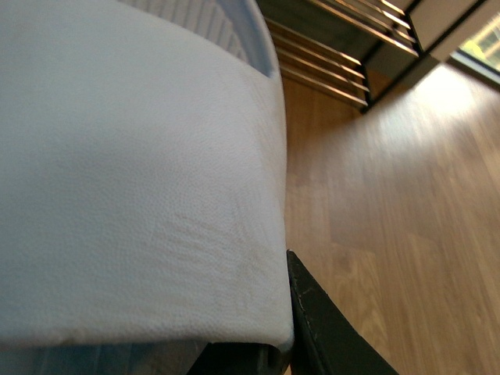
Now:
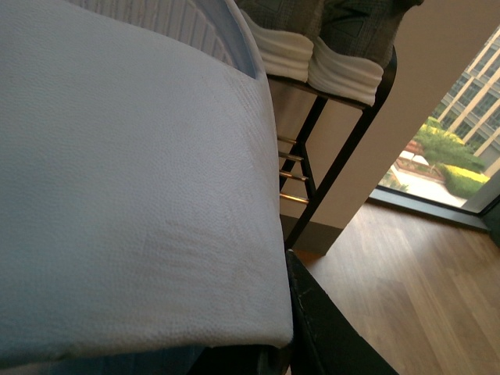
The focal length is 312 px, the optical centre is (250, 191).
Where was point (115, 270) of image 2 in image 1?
moved
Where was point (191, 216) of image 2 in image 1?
moved
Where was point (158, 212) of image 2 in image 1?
moved
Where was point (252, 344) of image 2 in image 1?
on the gripper
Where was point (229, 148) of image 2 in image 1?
moved
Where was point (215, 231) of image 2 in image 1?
moved
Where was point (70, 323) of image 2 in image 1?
moved
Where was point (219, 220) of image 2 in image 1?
moved
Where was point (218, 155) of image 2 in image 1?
moved
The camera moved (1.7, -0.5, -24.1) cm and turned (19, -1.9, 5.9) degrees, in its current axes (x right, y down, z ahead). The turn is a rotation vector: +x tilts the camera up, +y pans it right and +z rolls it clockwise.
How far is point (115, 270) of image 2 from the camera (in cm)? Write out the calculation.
Same point in image 1: it moved, so can't triangulate
Depth by eye: about 6.1 cm
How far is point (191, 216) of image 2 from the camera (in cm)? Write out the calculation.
Same point in image 1: it moved, so can't triangulate
Depth by eye: about 6.2 cm
